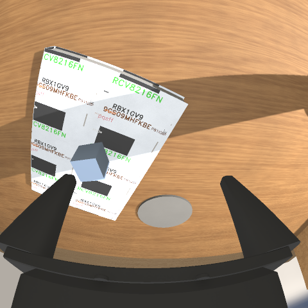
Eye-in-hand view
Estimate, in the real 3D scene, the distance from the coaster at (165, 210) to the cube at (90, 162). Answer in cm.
17.3
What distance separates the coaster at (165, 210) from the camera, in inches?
11.7
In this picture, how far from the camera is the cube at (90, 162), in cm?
17.2
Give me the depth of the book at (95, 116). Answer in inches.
6.9
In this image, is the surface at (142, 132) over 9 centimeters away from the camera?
Yes.
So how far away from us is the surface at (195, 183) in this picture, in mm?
264
